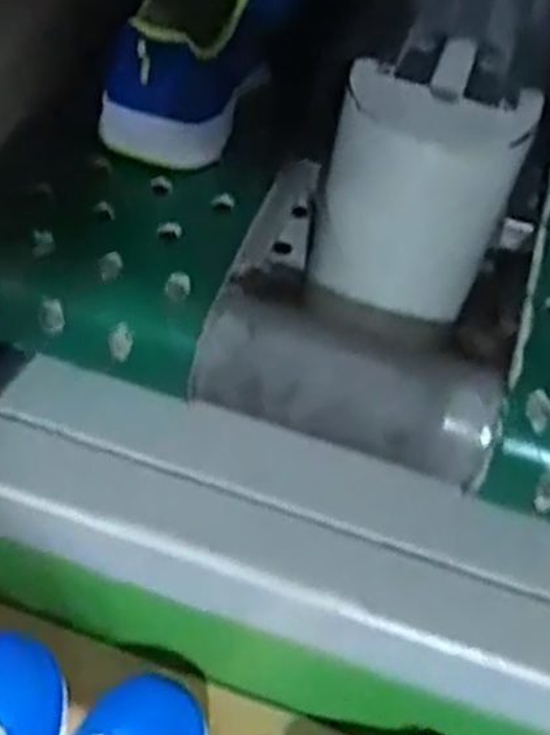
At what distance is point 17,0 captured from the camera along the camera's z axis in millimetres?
516

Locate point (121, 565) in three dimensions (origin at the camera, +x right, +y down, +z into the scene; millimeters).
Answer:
(-84, 108, 526)

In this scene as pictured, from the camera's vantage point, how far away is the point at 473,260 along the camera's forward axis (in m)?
0.55

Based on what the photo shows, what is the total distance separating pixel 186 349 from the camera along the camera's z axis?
1.536 feet

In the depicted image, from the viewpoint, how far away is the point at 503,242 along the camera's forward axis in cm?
56.0

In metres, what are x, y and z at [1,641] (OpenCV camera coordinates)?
(-0.156, 0.157, 0.543)

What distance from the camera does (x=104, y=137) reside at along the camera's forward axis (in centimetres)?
51.8

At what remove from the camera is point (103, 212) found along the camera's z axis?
495mm

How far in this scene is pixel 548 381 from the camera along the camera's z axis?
456 millimetres

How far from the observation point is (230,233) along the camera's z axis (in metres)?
0.51

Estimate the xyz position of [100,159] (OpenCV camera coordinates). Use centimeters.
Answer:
(-9.2, -10.8, 52.0)

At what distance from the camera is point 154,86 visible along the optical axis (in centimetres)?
48.9
